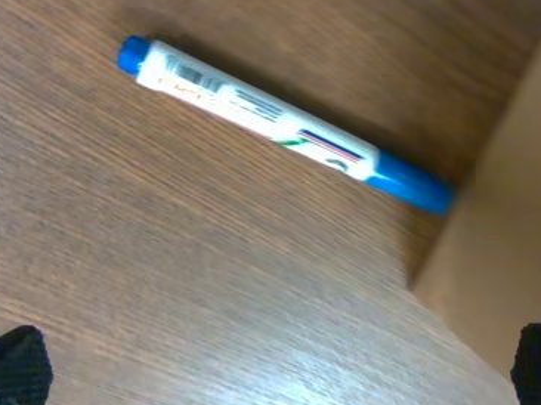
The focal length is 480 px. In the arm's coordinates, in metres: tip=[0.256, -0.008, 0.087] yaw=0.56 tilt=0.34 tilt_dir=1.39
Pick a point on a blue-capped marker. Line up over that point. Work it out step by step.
Blue-capped marker: pixel (170, 73)
Where the gripper would land: (226, 212)
Error right in the picture: about -0.020 m
Error up in the picture: about 0.054 m
Picture right, in the arm's axes = (cos(yaw), sin(yaw)) = (cos(0.56), sin(0.56)) = (0.847, 0.531)
Picture up, in the arm's axes = (-sin(yaw), cos(yaw)) = (-0.531, 0.847)
Move = error right * picture right + error up * picture up = -0.020 * (0.847, 0.531) + 0.054 * (-0.531, 0.847) = (-0.046, 0.035) m
Target = tip + move = (0.256, -0.008) + (-0.046, 0.035) = (0.210, 0.027) m
Length of the move = sqrt((-0.046)^2 + 0.035^2) = 0.058 m
Lined up already (within 0.02 m)? 0.058 >= 0.02, so no
